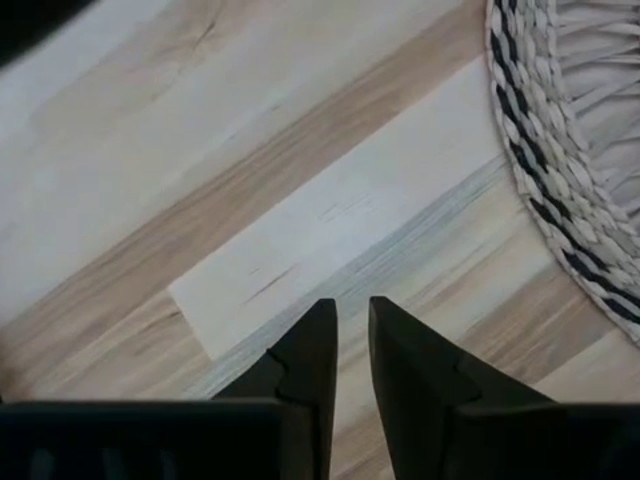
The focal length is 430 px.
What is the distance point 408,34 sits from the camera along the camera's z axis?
0.213m

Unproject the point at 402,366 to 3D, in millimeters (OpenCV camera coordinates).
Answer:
(14, 22, 76)

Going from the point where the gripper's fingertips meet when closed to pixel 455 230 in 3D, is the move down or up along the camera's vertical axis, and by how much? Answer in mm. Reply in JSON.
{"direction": "up", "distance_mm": 25}

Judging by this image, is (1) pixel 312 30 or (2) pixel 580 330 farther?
(1) pixel 312 30

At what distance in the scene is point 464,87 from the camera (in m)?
0.205

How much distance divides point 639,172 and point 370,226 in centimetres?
11.8

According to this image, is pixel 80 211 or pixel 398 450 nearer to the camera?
pixel 398 450

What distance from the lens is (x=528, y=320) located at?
18.6 centimetres

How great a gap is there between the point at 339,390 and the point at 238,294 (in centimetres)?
6.4

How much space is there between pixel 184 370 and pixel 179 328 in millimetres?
20

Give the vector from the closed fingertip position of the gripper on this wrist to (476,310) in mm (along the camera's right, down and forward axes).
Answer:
(60, 11, 81)

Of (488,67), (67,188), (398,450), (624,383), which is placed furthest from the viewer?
(67,188)

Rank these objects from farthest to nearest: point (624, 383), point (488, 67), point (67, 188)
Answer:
point (67, 188) → point (488, 67) → point (624, 383)

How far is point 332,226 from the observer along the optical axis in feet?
0.669

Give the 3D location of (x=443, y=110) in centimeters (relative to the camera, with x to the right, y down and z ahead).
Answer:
(5.8, -6.1, 20.5)

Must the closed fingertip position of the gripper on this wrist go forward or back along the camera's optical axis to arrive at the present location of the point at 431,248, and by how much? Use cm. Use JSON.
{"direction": "forward", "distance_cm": 8.7}

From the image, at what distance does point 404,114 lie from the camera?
0.207 m

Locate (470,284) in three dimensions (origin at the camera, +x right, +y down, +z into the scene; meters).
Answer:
(0.066, 0.020, 0.192)

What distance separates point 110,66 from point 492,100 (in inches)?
7.85

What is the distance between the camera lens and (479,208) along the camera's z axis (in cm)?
19.6

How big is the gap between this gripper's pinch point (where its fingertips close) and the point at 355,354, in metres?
0.091

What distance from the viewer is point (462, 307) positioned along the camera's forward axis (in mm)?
191

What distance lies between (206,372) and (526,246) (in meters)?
0.157

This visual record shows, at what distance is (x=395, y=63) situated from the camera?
0.694ft

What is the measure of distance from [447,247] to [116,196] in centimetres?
16.6

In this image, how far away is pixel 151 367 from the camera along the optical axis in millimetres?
206
